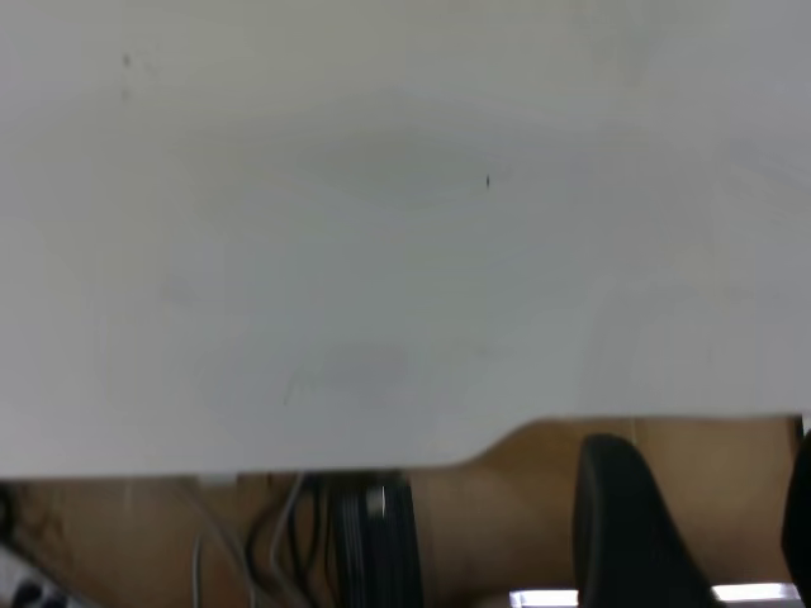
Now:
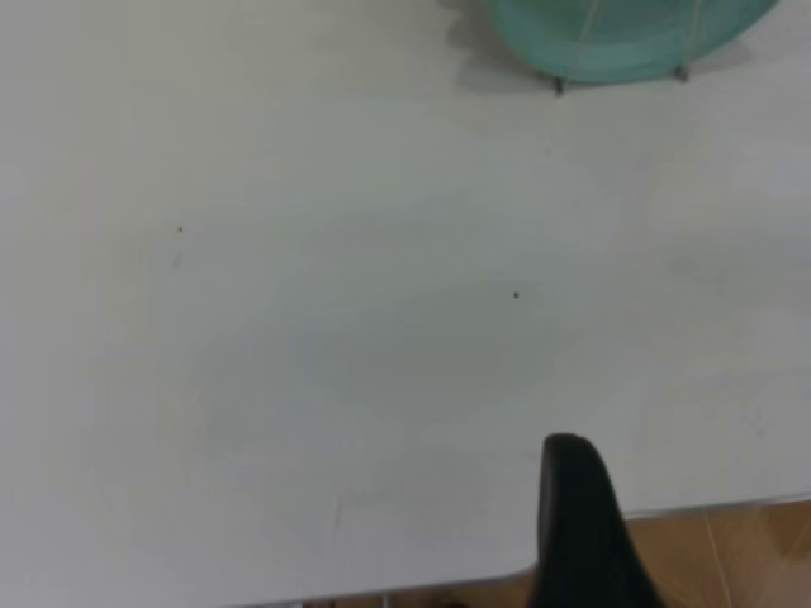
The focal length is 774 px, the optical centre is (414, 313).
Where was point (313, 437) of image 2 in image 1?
[264, 314]
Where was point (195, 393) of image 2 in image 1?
[141, 254]
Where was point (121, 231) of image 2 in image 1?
[58, 58]
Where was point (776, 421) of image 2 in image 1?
[720, 339]
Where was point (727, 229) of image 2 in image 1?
[711, 134]
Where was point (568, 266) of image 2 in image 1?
[543, 157]
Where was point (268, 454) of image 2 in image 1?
[216, 326]
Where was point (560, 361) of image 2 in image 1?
[522, 259]
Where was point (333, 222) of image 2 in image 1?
[298, 76]
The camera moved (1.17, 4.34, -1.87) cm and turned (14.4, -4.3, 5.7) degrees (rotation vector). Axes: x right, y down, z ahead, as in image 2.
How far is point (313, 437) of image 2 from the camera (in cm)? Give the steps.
Same point in image 1: (264, 314)
Lens distortion: small
Without the rotation = (264, 314) rotated by (-14.4, 4.3, -5.7) degrees = (330, 524)
Disparity in y = 524 - 437 = 87 px
Pixels from centre = 524 - 313 = 211 px
Depth = (focal length * move down - pixels from centre * move ahead) / disparity = (774 * 4.34 - 211 * (-1.87)) / 87 = (3359.16 - (-394.57)) / 87 = 3753.73 / 87 = 43.1 cm
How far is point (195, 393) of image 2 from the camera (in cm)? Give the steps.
Same point in image 1: (141, 254)
Lens distortion: small
Without the rotation = (141, 254) rotated by (-14.4, 4.3, -5.7) degrees = (206, 474)
Disparity in y = 474 - 393 = 81 px
Pixels from centre = 474 - 313 = 161 px
Depth = (focal length * move down - pixels from centre * move ahead) / disparity = (774 * 4.34 - 161 * (-1.87)) / 81 = (3359.16 - (-301.07)) / 81 = 3660.23 / 81 = 45.2 cm
